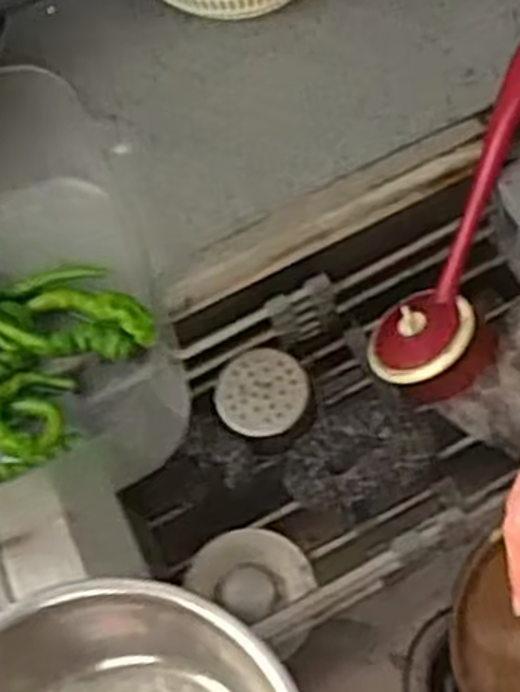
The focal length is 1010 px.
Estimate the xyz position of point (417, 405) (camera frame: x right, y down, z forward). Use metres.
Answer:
(0.108, 0.040, 0.692)

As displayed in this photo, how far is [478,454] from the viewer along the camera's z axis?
0.689m

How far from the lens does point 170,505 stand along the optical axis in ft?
2.242

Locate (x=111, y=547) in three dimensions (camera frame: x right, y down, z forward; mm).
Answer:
(-88, 120, 620)

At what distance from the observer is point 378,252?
27.13 inches

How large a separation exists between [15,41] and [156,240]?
0.204m

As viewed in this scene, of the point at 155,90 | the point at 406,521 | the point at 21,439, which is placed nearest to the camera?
the point at 21,439

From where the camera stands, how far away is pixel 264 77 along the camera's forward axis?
0.736 meters

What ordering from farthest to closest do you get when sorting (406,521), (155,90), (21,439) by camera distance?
(155,90) → (406,521) → (21,439)

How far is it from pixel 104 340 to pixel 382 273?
0.200 metres

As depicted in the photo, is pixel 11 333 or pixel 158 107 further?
pixel 158 107

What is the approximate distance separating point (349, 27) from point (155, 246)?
0.227 metres

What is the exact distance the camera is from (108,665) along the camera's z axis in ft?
1.887

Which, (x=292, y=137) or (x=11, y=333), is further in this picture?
(x=292, y=137)

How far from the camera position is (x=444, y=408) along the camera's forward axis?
0.689 meters

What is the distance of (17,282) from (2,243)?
3.0 centimetres

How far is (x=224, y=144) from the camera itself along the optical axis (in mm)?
713

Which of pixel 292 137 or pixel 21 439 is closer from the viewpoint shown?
pixel 21 439

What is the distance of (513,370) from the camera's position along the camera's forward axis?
2.241 feet

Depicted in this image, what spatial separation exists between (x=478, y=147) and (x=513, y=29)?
106mm

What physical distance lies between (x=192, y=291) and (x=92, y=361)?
0.078 meters

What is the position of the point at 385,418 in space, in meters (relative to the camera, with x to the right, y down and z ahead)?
(0.084, 0.048, 0.670)

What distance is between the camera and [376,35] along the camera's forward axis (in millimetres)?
730
